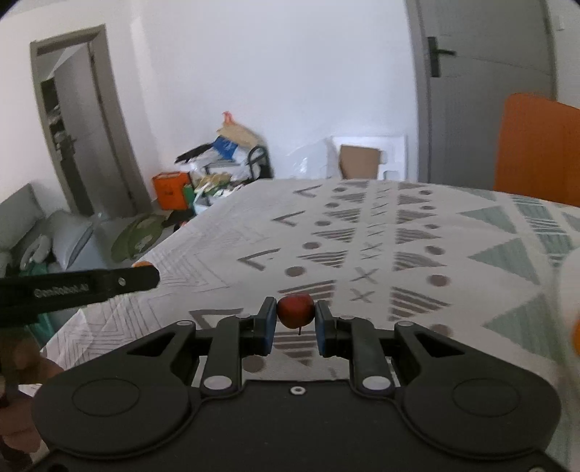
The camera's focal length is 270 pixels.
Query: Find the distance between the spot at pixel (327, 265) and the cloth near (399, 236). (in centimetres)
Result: 8.7
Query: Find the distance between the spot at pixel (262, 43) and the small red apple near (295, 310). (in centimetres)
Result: 181.8
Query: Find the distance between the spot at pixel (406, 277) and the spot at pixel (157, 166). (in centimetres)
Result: 270.4
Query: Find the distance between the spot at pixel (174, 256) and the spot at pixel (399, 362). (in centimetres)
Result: 30.2
